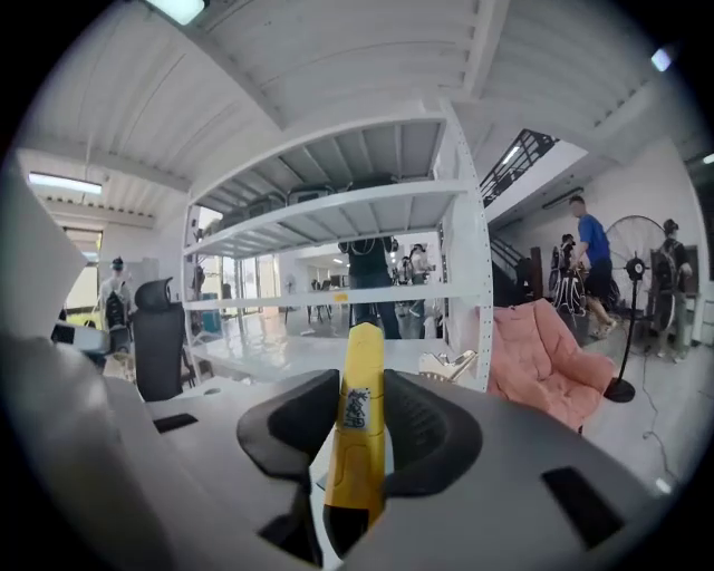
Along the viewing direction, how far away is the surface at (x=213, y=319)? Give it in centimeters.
313.9 cm
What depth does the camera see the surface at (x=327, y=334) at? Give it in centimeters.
296.3 cm
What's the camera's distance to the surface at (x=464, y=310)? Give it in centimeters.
103.8 cm
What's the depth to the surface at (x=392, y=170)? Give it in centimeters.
113.8 cm
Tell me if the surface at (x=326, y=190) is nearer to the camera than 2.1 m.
yes
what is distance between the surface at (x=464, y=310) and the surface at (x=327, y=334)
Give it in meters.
2.427 m
